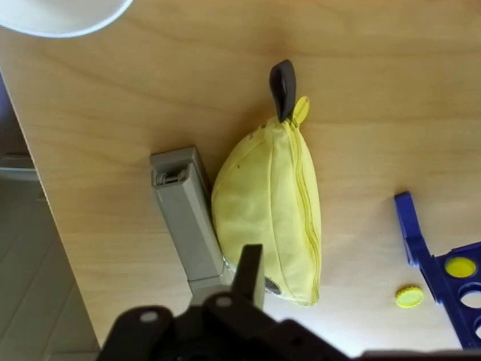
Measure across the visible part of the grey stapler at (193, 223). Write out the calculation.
True size ≈ 3.3 cm
Opposite edges: (169, 231), (210, 218)
Size in the image = √((210 − 169)² + (231 − 218)²) = 43 px
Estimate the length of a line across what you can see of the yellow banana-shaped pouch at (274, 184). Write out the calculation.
True size ≈ 8.4 cm
Opposite edges: (212, 191), (316, 180)
Size in the image = √((316 − 212)² + (191 − 180)²) = 105 px
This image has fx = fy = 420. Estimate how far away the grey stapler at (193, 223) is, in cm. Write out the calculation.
Distance from the camera = focal length × true size / size in the image = 420 × 3.3 / 43 = 32.2 cm
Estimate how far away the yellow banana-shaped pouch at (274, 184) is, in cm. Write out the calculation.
Distance from the camera = focal length × true size / size in the image = 420 × 8.4 / 105 = 33.6 cm
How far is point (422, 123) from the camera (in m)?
0.34
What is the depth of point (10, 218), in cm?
100.0
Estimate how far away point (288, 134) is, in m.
0.30
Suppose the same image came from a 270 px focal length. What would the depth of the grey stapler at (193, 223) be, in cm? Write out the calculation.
Distance from the camera = focal length × true size / size in the image = 270 × 3.3 / 43 = 20.7 cm
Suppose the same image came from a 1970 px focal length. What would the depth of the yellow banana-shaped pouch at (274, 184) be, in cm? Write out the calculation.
Distance from the camera = focal length × true size / size in the image = 1970 × 8.4 / 105 = 157.6 cm
